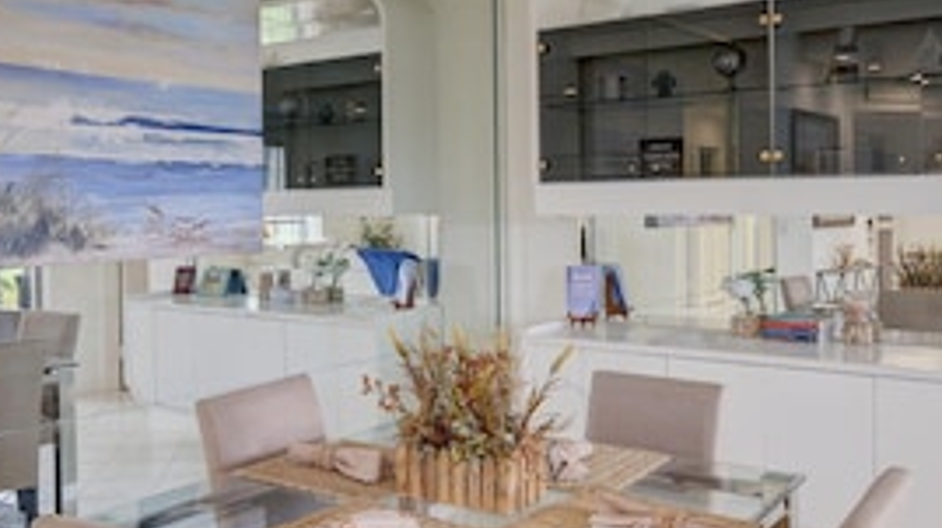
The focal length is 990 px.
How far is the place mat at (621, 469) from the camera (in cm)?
245.7
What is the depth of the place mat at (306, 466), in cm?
240.0
